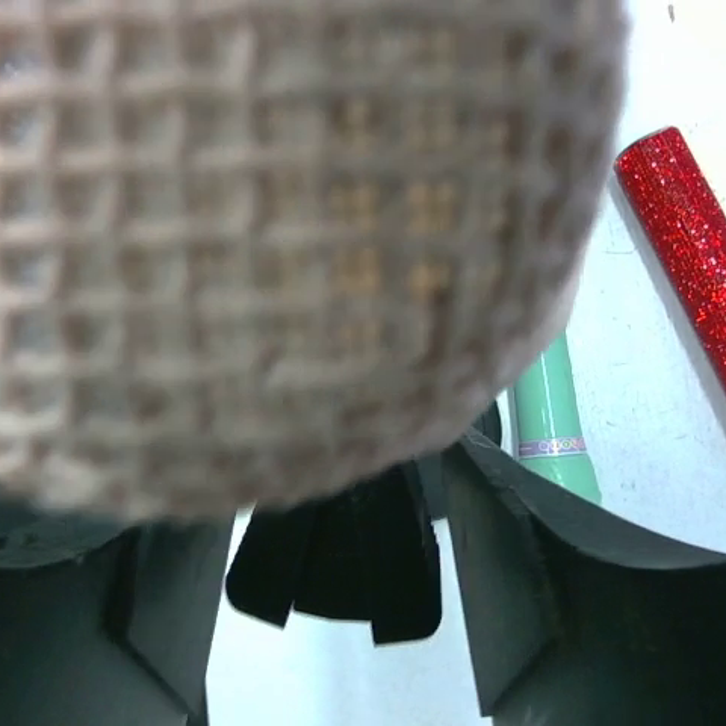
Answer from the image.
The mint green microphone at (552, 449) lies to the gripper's right.
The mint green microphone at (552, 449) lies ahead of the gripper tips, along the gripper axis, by 8.9 centimeters.
